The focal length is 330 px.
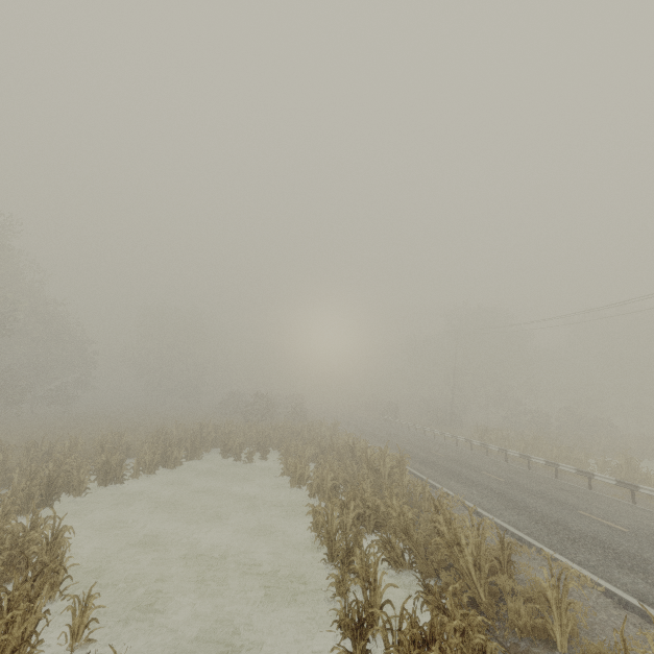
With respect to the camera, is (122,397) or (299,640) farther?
(122,397)

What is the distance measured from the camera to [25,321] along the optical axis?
32761mm

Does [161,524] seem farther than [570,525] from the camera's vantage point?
Yes

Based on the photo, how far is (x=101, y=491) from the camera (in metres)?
15.3

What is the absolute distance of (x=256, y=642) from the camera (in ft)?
23.2

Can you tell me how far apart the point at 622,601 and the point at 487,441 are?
802 inches

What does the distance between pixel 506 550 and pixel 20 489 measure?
51.5 ft

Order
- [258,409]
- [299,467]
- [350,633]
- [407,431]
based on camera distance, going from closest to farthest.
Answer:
[350,633]
[299,467]
[407,431]
[258,409]

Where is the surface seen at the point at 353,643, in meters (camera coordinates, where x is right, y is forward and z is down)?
(0.46, 5.93, 5.62)

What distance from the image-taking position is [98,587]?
341 inches

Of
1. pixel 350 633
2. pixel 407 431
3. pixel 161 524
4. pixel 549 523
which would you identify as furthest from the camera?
pixel 407 431

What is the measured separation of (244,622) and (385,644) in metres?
3.92

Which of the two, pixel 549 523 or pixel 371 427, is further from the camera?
pixel 371 427

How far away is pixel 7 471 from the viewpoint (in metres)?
15.1

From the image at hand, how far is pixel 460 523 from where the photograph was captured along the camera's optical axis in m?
11.7

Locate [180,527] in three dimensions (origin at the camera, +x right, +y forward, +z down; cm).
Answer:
(-547, 1253, 754)

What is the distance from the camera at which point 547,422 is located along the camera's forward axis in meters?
33.9

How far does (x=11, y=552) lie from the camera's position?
769 cm

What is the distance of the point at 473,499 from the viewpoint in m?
14.0
